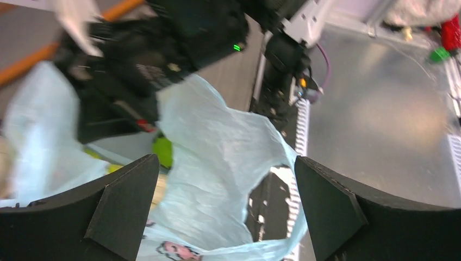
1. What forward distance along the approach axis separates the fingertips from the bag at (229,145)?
about 96 millimeters
